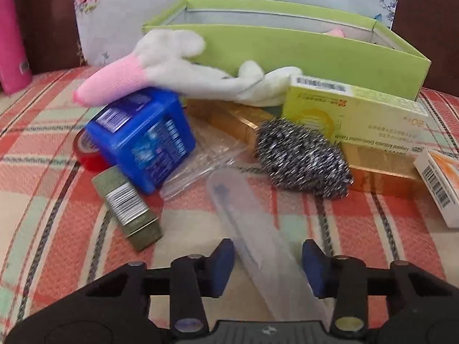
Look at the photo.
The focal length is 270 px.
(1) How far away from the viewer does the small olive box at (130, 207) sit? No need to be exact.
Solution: 15cm
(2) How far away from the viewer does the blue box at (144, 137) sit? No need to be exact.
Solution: 15cm
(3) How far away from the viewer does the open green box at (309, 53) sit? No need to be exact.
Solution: 22cm
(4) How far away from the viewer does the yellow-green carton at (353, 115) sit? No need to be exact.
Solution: 20cm
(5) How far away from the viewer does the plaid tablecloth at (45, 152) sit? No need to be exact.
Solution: 20cm
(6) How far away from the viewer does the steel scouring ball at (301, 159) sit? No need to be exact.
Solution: 17cm
